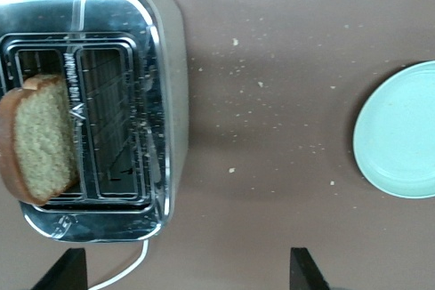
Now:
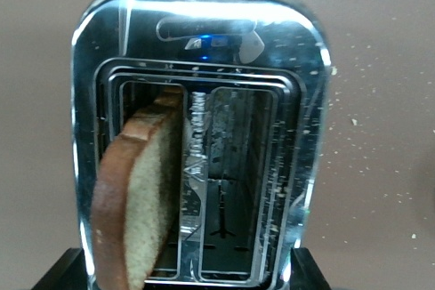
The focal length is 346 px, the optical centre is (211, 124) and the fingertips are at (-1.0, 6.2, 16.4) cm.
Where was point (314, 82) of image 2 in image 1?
[144, 38]
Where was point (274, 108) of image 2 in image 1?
[122, 61]
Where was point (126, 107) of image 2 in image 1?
[29, 70]
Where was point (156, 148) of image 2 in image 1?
[49, 97]
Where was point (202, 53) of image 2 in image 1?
[63, 26]
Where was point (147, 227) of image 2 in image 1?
[47, 154]
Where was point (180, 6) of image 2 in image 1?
out of view
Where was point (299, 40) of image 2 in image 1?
[127, 10]
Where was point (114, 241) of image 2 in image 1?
[8, 154]
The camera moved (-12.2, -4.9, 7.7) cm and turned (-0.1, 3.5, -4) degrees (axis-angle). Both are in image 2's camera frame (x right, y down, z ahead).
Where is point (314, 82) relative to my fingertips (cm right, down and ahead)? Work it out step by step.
In image 1: (144, 38)
Lens distortion: small
Corrected for the turn = (144, 38) rotated by (0.1, -3.5, 4) degrees = (128, 31)
Disparity in x = 128 - 314 = -186 px
Pixels from centre = 128 - 211 = -83 px
Depth = (focal length * move right - pixels from centre * move ahead) / disparity = (346 * (-12.2) - (-83) * 7.7) / (-186) = (-4221.2 - (-639.1)) / (-186) = -3582.1 / (-186) = 19.3 cm
Right of the camera = (x - centre x) * depth / focal length = (314 - 211) * 19.3 / 346 = 5.7 cm
Down from the camera = (y - centre y) * depth / focal length = (82 - 124) * 19.3 / 346 = -2.3 cm
From the fingertips = (right, down, depth) - fingertips = (5.7, -2.3, 19.3) - (-1.0, 6.2, 16.4) = (6.7, -8.5, 2.9) cm
Is that point where the fingertips would close? no
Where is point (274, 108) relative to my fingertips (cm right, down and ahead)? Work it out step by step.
In image 1: (122, 61)
Lens distortion: small
Corrected for the turn = (122, 61) rotated by (0.1, -3.5, 4) degrees = (104, 52)
Disparity in x = 104 - 274 = -170 px
Pixels from centre = 104 - 211 = -107 px
Depth = (focal length * move right - pixels from centre * move ahead) / disparity = (346 * (-12.2) - (-107) * 7.7) / (-170) = (-4221.2 - (-823.9)) / (-170) = -3397.3 / (-170) = 20.0 cm
Right of the camera = (x - centre x) * depth / focal length = (274 - 211) * 20.0 / 346 = 3.6 cm
Down from the camera = (y - centre y) * depth / focal length = (108 - 124) * 20.0 / 346 = -0.9 cm
From the fingertips = (right, down, depth) - fingertips = (3.6, -0.9, 20.0) - (-1.0, 6.2, 16.4) = (4.6, -7.1, 3.6) cm
Is that point where the fingertips would close? no
